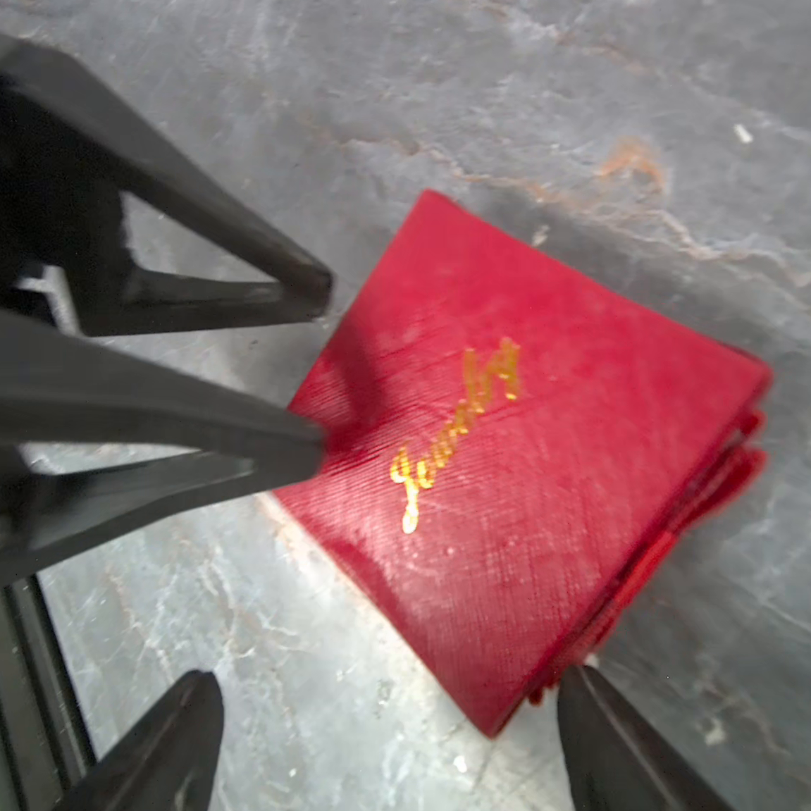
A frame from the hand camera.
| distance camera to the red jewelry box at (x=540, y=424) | 9.7 cm. |
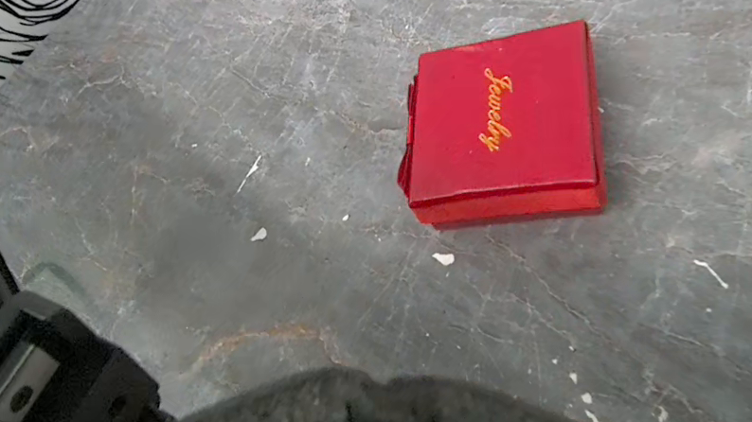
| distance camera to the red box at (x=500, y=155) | 28.6 cm. |
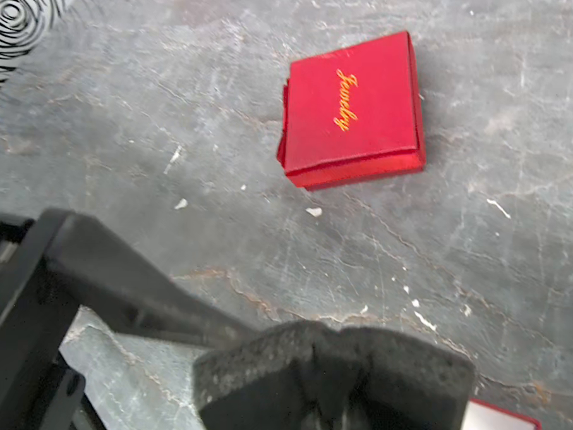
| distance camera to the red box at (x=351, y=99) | 26.9 cm. |
